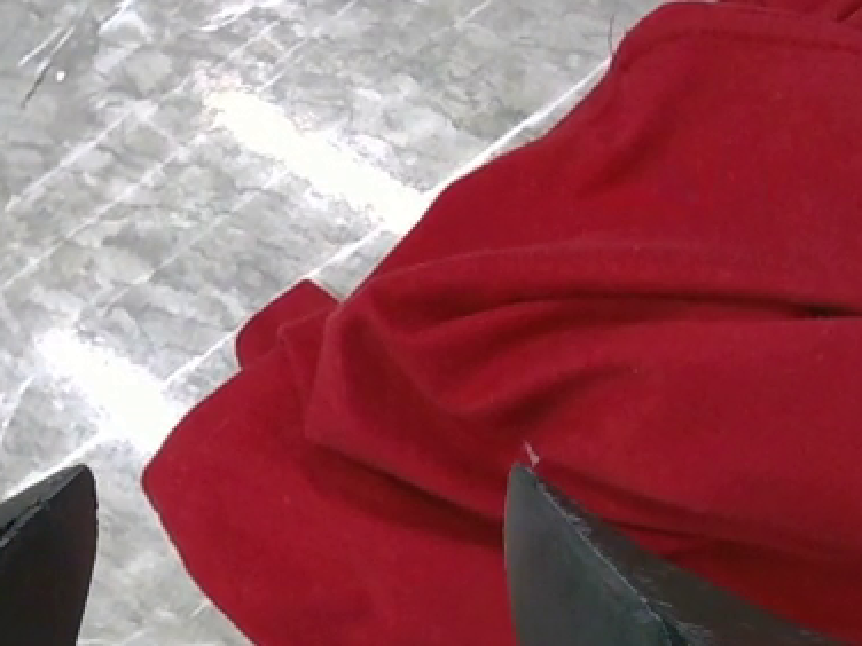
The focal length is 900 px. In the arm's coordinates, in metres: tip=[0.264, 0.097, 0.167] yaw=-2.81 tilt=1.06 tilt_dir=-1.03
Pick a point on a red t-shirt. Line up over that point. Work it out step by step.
Red t-shirt: at (677, 294)
Going straight down, the gripper lands at: (429, 499)
Offset right in the image ≈ 0.062 m
Offset up in the image ≈ 0.046 m
Image right, in the arm's axes = (cos(yaw), sin(yaw)) = (cos(-2.81), sin(-2.81)) = (-0.946, -0.326)
Image up, in the arm's axes = (-sin(yaw), cos(yaw)) = (0.326, -0.946)
Move = offset right × image right + offset up × image up = 0.062 × (-0.946, -0.326) + 0.046 × (0.326, -0.946) = (-0.044, -0.064) m
New position = tip + move = (0.264, 0.097) + (-0.044, -0.064) = (0.220, 0.033) m
Distance to move = √((-0.044)² + (-0.064)²) = 0.078 m
Already lined up (within 0.02 m)? 0.078 ≥ 0.02, so no
